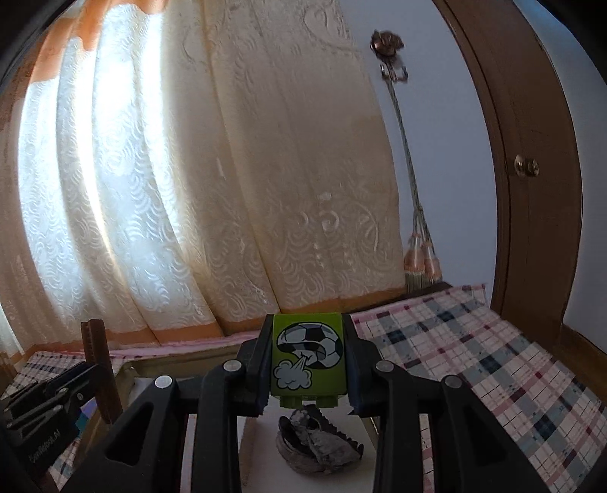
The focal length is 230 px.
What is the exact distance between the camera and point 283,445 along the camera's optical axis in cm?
13.1

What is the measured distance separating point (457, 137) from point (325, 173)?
1.055ft

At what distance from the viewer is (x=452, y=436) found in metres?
0.041

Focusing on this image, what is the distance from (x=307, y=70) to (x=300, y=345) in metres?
0.308

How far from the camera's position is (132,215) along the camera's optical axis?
0.258 metres

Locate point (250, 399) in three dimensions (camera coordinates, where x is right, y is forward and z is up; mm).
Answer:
(-18, 65, -45)

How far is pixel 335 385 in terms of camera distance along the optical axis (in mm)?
83

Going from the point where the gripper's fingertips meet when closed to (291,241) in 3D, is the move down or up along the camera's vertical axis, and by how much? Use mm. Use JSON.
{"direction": "up", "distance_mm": 63}

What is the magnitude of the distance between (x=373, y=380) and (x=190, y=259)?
310 millimetres

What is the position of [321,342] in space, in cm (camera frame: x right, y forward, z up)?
(0.6, 9.5, -3.4)

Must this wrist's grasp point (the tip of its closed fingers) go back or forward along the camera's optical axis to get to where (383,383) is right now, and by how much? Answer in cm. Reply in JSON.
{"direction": "back", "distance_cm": 6.1}

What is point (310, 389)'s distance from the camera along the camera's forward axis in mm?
83

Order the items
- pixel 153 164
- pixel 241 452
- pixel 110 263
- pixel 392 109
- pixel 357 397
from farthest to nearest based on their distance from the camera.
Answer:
pixel 392 109 → pixel 110 263 → pixel 153 164 → pixel 241 452 → pixel 357 397

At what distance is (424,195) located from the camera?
0.371 m

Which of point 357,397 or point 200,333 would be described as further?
point 200,333

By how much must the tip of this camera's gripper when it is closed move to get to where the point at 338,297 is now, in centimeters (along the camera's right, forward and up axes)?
(4.9, 22.5, -2.0)

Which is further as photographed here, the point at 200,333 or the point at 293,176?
the point at 200,333

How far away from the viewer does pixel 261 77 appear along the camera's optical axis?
221mm

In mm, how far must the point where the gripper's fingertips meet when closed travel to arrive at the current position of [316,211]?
196

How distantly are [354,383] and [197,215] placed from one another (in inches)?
11.42

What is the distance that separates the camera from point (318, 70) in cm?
22.6

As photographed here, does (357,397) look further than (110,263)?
No

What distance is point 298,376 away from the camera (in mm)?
86

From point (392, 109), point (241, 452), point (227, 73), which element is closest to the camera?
point (241, 452)

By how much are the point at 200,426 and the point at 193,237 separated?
11.71 inches

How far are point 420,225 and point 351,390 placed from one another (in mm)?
376

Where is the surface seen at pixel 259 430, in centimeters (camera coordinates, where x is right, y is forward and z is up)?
(-4.4, 17.5, -16.1)
